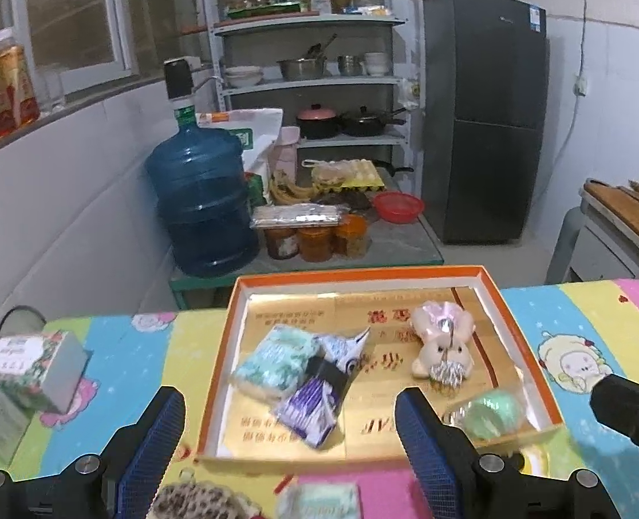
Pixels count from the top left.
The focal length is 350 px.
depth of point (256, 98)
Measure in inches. 74.9in
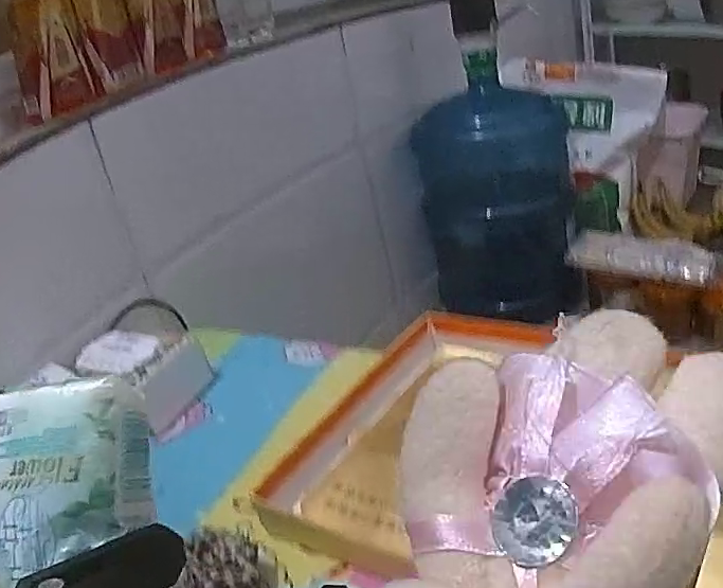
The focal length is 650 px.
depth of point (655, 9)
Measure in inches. 65.0in
